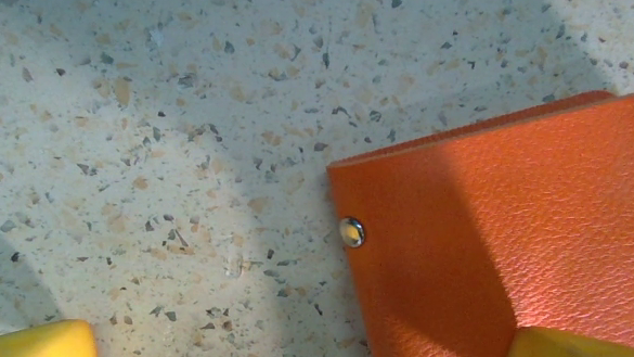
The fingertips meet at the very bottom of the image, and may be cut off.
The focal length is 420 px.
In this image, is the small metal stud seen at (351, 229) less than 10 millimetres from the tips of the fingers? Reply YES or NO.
NO
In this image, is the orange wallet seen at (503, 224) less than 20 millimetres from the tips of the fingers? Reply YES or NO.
NO
